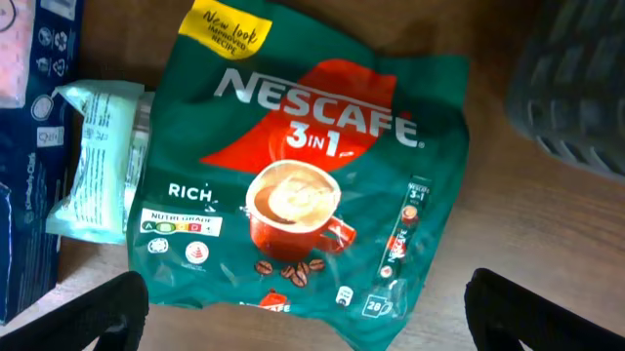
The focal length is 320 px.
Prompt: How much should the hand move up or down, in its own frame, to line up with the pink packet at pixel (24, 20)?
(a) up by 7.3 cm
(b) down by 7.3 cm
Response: (a)

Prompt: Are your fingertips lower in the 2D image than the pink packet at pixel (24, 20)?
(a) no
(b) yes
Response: (b)

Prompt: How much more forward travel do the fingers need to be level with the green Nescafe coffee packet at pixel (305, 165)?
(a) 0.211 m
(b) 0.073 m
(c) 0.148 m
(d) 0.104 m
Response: (d)

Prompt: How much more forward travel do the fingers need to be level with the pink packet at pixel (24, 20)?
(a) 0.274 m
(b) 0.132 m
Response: (b)

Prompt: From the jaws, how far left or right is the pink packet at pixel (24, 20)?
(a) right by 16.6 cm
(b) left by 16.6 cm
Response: (b)

